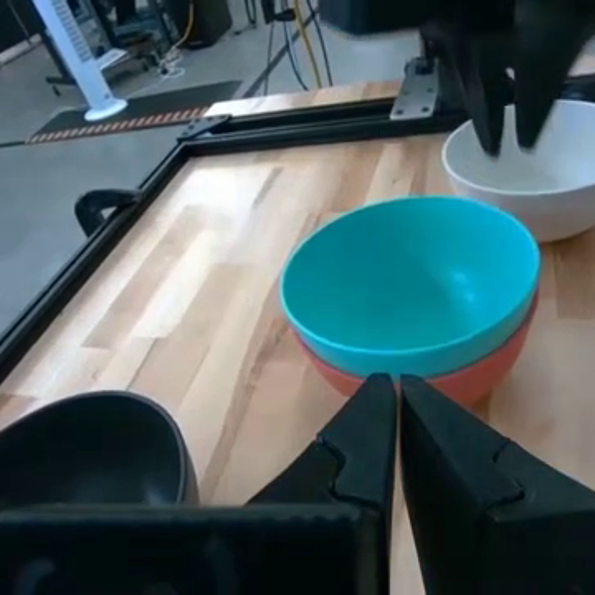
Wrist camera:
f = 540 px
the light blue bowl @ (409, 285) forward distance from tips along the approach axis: 27 cm
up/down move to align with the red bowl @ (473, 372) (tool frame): down by 7 cm
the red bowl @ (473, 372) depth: 28 cm
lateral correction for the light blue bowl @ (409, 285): right
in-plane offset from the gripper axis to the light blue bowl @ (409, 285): right by 3 cm and down by 6 cm
